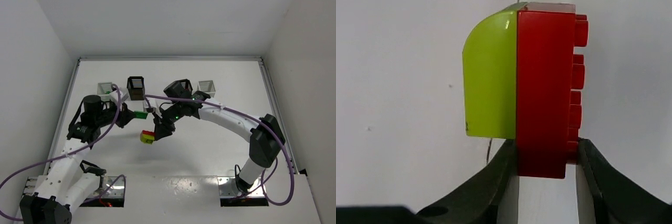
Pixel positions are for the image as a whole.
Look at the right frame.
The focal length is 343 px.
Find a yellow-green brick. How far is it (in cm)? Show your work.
Position in the image: (490, 72)
Opposite edges: (486, 136), (493, 14)
Span in pixels = √((493 - 486)² + (136 - 14)²) = 122 px
Actual span ≈ 4.5 cm
Depth = focal length · actual span / span in pixels = 343 · 4.5 / 122 = 12.7 cm
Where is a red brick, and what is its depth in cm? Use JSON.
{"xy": [547, 94], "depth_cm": 12.0}
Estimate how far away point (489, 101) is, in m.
0.12
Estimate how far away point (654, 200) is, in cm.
8.3
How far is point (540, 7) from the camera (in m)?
0.13
